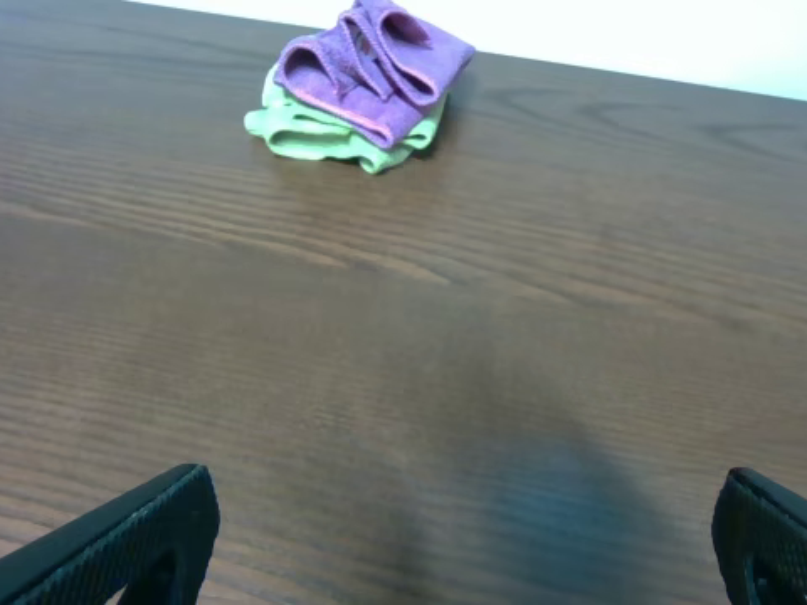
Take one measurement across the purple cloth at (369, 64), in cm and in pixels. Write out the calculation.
Real span ≈ 8.4 cm
Opposite edges: (318, 34), (434, 102)
Apparent span = √((434 − 318)² + (102 − 34)²) = 134 px
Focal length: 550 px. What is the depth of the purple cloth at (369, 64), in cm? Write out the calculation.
Depth = focal length × real span ÷ apparent span = 550 × 8.4 ÷ 134 = 34.5 cm
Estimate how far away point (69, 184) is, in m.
0.353
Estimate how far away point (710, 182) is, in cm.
42.6
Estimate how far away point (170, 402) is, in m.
0.250
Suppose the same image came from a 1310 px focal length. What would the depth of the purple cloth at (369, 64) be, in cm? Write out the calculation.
Depth = focal length × real span ÷ apparent span = 1310 × 8.4 ÷ 134 = 82.1 cm
